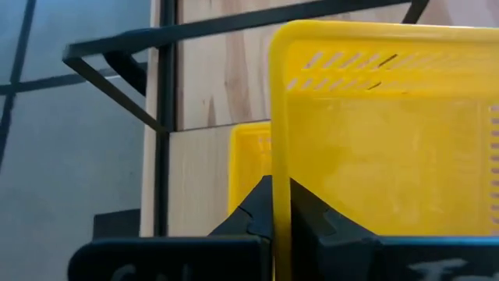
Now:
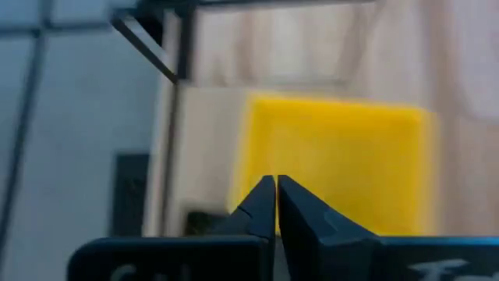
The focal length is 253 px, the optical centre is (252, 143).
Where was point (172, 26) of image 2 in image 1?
[153, 67]
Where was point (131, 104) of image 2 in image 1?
[110, 156]
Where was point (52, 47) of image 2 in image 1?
[21, 103]
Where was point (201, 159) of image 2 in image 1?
[202, 226]
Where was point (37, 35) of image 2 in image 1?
[5, 94]
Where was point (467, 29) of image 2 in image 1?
hidden
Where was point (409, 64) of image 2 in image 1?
hidden
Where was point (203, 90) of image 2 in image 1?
[196, 138]
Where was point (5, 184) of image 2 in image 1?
out of view
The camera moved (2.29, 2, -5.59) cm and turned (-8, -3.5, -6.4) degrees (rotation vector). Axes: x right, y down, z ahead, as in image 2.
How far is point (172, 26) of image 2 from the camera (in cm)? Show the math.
In image 1: (153, 67)
Lens distortion: small
Without the rotation = (153, 67) rotated by (8, 3.5, 6.4) degrees = (177, 18)
Disparity in y = 18 - 26 = -8 px, too small to triangulate
Estimated depth ≈ 38.9 cm
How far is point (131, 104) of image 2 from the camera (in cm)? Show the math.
In image 1: (110, 156)
Lens distortion: small
Without the rotation = (110, 156) rotated by (8, 3.5, 6.4) degrees = (130, 106)
Disparity in y = 106 - 104 = 2 px, too small to triangulate
Estimated depth ≈ 139.9 cm
